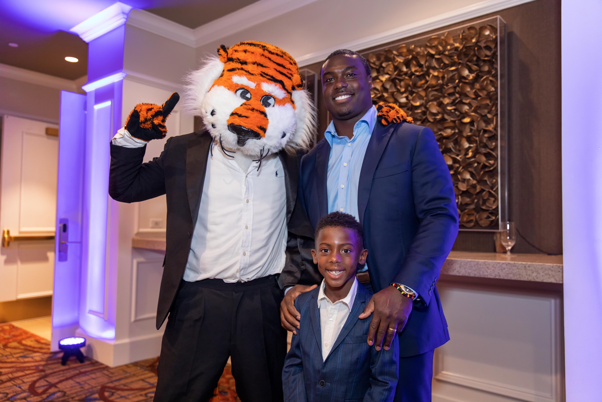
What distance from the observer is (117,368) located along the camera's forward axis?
3461mm

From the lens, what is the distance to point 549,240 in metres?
2.27

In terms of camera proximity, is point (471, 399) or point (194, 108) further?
point (471, 399)

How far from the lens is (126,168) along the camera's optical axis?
1.50 metres

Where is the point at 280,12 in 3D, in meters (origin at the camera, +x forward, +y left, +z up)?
(3.60, 0.18, 1.62)

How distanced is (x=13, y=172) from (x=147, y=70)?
2.61 meters

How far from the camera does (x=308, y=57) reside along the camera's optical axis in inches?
133

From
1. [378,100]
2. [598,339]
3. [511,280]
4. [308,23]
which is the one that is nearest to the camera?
[598,339]

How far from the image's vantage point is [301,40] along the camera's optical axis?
3.48m

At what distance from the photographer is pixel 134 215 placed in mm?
3701

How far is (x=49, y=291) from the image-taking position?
5414mm

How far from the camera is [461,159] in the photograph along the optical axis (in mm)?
2512

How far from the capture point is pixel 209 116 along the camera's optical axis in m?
1.47

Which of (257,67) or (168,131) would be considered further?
(168,131)

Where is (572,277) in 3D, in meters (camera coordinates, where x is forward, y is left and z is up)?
(1.47, -0.95, -0.27)

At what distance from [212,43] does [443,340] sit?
12.1 ft

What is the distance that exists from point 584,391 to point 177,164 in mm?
1674

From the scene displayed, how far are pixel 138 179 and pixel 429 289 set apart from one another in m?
1.11

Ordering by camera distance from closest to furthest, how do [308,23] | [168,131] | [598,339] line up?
[598,339], [308,23], [168,131]

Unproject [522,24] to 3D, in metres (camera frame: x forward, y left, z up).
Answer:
(2.39, -1.27, 1.01)

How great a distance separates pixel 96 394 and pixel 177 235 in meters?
2.06

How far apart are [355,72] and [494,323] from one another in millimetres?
1744

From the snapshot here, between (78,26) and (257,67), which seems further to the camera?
(78,26)
